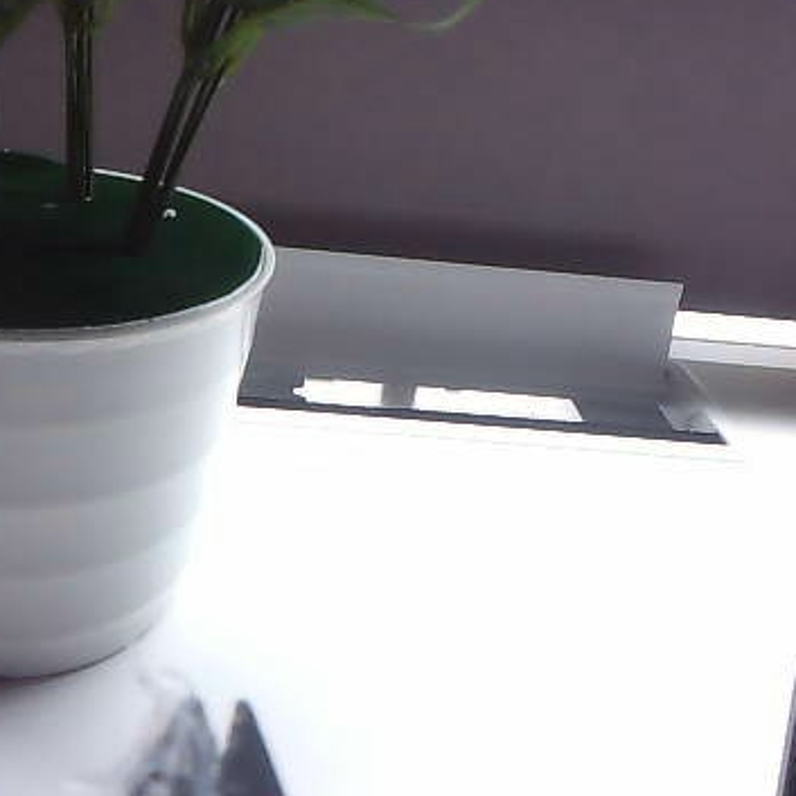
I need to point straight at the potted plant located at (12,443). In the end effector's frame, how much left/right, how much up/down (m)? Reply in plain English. It's 0.075 m to the left and 0.084 m down in the gripper's frame.
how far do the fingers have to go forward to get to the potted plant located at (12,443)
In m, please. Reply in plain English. 0.166 m from the fingertips.
